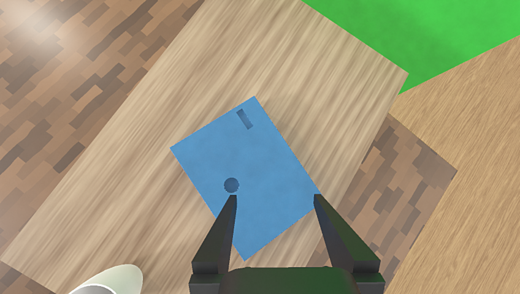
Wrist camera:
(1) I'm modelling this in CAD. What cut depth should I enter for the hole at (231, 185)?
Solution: ~0.7 cm
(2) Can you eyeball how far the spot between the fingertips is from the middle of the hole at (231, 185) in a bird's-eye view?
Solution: ~3.7 cm
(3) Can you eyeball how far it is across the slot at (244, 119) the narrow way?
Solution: ~0.8 cm
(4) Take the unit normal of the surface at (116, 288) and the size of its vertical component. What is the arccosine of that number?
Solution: ~90°
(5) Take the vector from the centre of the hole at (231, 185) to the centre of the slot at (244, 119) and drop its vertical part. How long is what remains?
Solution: ~7.2 cm
